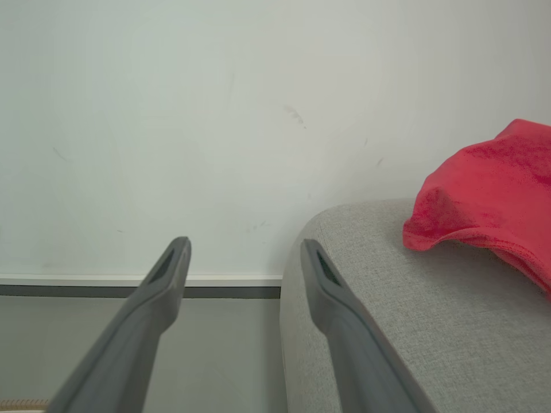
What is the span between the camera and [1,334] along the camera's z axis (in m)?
0.522

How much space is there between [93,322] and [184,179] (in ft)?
1.316

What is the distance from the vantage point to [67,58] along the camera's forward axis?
1.346 ft

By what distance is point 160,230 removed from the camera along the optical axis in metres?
0.569

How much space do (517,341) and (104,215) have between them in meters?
0.632

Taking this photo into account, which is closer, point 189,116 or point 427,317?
point 427,317

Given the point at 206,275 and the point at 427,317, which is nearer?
the point at 427,317

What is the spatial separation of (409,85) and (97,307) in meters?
0.789

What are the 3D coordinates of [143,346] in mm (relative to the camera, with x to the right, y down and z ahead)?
(-33, 35, 64)

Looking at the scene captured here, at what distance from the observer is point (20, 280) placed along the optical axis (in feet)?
1.935

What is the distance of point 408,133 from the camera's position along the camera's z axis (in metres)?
0.516

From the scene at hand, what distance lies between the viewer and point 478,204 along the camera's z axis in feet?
0.752

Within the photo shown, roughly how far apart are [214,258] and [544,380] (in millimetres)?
542

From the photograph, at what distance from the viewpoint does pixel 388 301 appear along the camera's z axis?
0.825 ft

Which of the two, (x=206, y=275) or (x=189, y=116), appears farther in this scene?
(x=206, y=275)

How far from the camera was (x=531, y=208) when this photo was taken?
22.6 cm

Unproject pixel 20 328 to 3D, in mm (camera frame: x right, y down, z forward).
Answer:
(-575, 274, 538)
